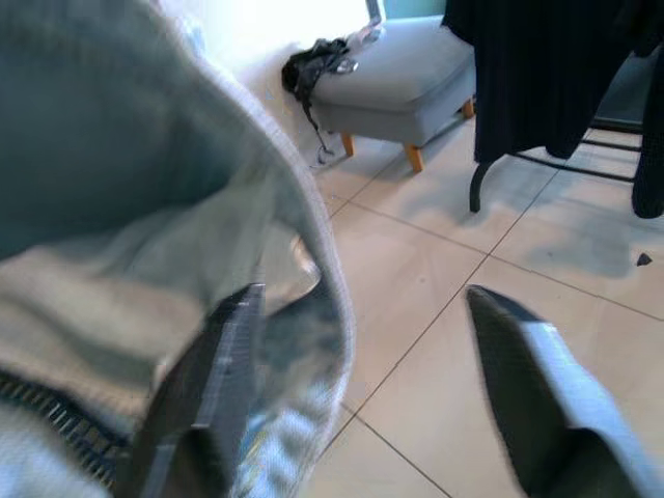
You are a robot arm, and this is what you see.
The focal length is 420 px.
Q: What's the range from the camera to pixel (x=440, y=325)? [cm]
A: ~98 cm
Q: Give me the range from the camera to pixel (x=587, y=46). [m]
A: ~0.84 m
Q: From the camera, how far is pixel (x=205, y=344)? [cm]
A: ~8 cm
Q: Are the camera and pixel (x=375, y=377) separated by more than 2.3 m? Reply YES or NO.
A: NO
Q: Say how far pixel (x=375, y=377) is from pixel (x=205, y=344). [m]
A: ~0.91 m
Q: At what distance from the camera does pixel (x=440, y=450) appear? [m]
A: ~0.81 m
